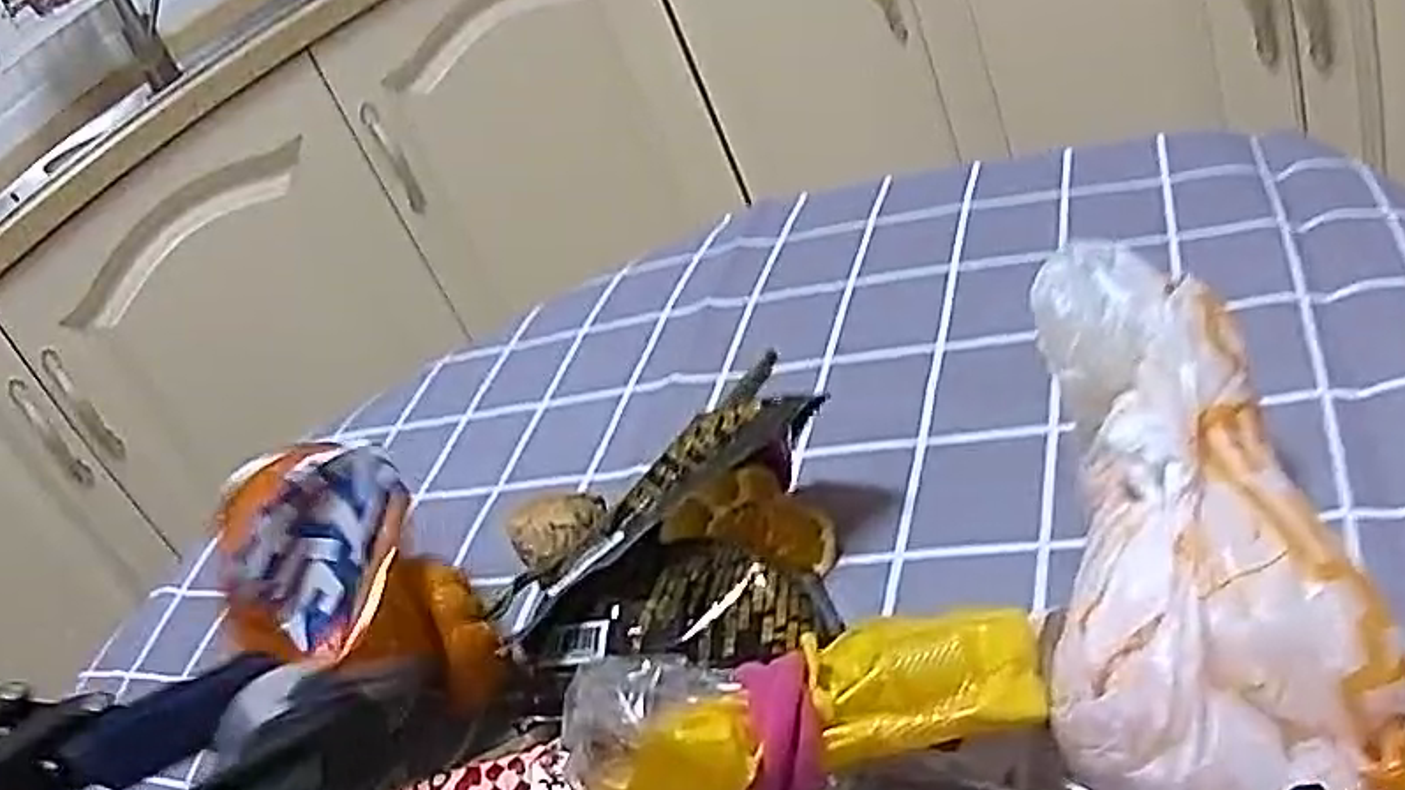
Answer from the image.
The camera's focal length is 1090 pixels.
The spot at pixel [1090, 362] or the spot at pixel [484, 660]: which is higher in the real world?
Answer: the spot at pixel [1090, 362]
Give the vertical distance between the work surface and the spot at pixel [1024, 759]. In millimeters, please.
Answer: 0mm
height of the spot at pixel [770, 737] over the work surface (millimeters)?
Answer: 38mm
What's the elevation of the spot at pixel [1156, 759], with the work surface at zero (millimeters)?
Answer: 38mm
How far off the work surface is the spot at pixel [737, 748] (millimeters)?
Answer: 41mm
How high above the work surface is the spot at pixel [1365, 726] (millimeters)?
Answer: 30mm
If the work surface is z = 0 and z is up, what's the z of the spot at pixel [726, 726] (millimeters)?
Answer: 42mm
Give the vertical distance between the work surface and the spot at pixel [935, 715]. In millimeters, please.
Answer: 28mm
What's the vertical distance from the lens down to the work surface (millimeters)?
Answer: 173mm
